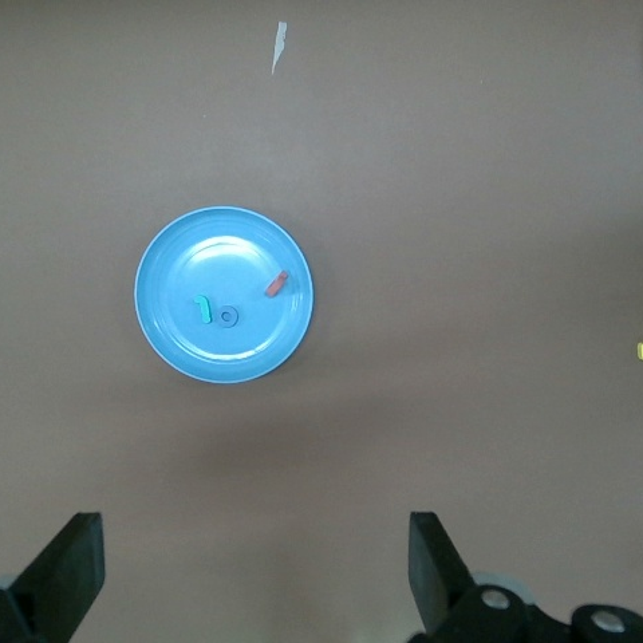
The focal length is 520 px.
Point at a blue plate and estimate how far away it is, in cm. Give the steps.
Location: (208, 315)
Opposite edges: (134, 294), (312, 294)
Size in pixels = 312 - 134 = 178 px
Real size ≈ 19.7 cm
Distance from the camera = focal length × real size / size in pixels = 520 × 19.7 / 178 = 57.6 cm
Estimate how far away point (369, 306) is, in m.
0.608
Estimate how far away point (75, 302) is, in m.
0.594
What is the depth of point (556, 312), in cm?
61.7
